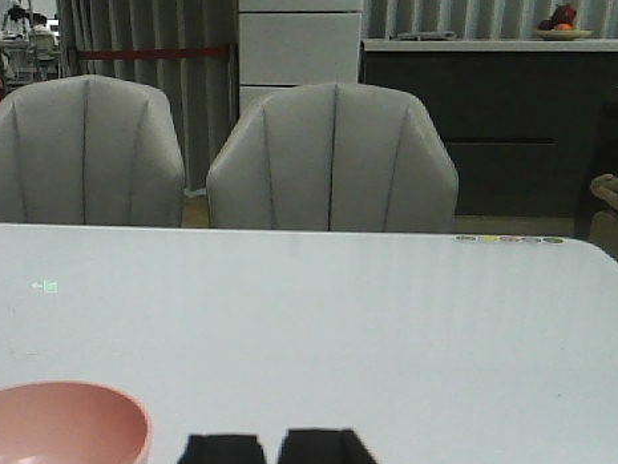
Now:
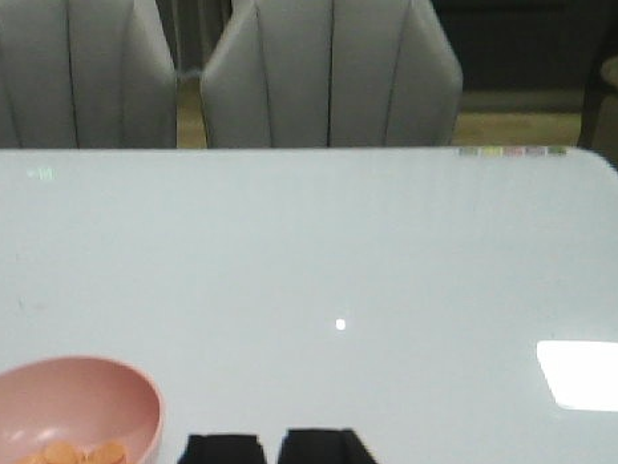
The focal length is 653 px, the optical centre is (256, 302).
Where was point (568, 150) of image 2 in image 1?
[564, 240]
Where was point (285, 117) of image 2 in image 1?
[287, 213]
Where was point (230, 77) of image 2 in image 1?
[236, 172]
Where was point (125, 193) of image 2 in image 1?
[127, 260]
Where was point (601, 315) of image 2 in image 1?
[609, 380]
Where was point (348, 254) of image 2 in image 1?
[349, 318]
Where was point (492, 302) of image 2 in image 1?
[496, 364]
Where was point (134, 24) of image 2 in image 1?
[147, 123]
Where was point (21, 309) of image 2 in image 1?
[11, 355]
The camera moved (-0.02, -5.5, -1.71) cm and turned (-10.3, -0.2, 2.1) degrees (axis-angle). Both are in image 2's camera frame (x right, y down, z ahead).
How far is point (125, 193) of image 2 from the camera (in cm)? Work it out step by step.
Same point in image 1: (127, 260)
Lens distortion: small
Corrected for the turn = (127, 260) rotated by (10.3, 0.2, -2.1) degrees = (122, 144)
Shift in y = 144 - 193 = -49 px
Pixels from centre = 144 - 302 = -158 px
Depth = (focal length * move down - pixels from centre * move ahead) / shift = (653 * (-5.5) - (-158) * (-1.71)) / (-49) = (-3591.5 - 270.18) / (-49) = -3861.68 / (-49) = 78.8 cm
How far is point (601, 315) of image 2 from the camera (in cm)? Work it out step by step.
Same point in image 1: (609, 380)
Lens distortion: small
Corrected for the turn = (609, 380) rotated by (10.3, 0.2, -2.1) degrees = (611, 249)
Shift in y = 249 - 315 = -66 px
Pixels from centre = 249 - 302 = -53 px
Depth = (focal length * move down - pixels from centre * move ahead) / shift = (653 * (-5.5) - (-53) * (-1.71)) / (-66) = (-3591.5 - 90.63) / (-66) = -3682.13 / (-66) = 55.8 cm
